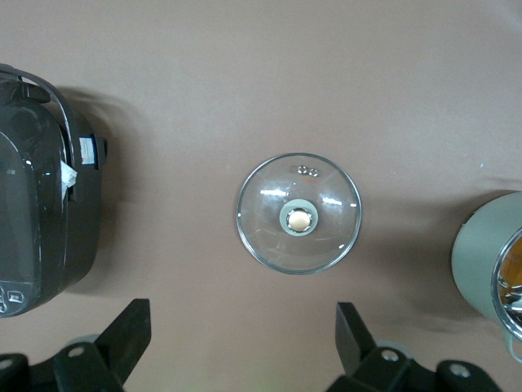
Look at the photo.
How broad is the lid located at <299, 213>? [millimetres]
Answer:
240
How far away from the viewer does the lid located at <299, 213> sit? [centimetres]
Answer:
56.3
